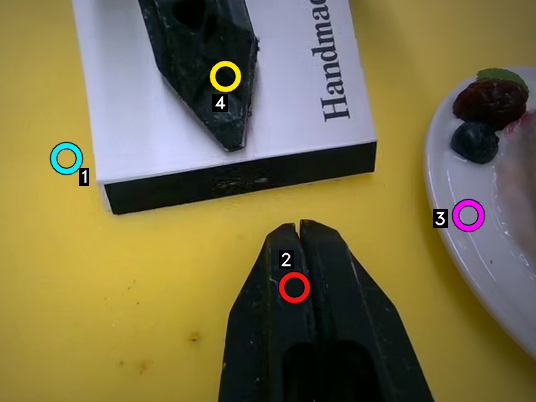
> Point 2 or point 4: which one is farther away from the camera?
Point 4.
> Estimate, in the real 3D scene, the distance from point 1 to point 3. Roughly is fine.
13 cm.
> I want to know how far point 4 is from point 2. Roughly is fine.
6 cm.
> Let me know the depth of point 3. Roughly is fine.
11 cm.
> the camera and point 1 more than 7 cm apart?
Yes.
